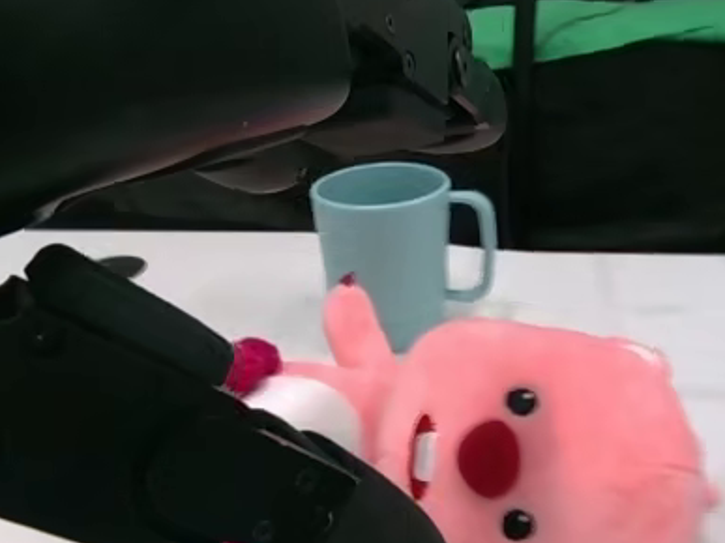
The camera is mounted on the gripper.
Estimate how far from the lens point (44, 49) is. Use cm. 6.0
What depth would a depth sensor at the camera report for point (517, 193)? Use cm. 86.1
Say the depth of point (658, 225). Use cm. 81.5
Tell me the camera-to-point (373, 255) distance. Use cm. 40.3
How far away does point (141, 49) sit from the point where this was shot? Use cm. 6.5
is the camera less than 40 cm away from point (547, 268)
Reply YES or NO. NO.
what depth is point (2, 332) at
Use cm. 8.0
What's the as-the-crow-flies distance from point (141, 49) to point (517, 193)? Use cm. 82.3
